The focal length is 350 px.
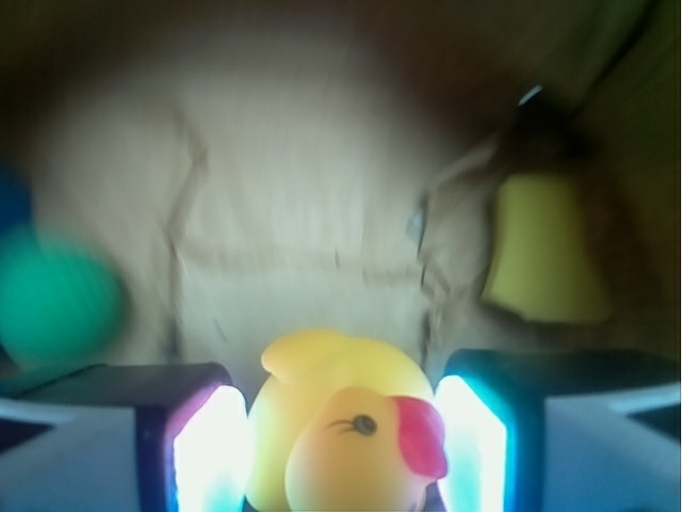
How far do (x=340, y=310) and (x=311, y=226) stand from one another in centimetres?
3.6

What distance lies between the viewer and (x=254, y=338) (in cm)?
13.3

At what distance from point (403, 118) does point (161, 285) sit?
12.4 centimetres

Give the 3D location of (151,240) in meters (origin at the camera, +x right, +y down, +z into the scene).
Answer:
(-0.067, -0.008, 0.134)

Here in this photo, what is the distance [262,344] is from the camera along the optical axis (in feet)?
0.436

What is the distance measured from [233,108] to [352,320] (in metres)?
0.102

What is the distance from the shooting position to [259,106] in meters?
0.150

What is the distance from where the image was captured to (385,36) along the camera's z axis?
0.161 meters

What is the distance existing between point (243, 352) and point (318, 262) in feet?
0.146

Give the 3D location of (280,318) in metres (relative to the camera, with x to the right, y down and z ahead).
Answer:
(-0.017, 0.022, 0.135)

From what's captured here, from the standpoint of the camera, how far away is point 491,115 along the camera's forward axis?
16.2 centimetres

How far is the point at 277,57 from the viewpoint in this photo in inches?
5.90

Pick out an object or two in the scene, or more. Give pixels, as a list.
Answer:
- yellow duck (340, 421)

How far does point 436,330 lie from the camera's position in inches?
5.78

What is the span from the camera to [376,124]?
15.4 centimetres
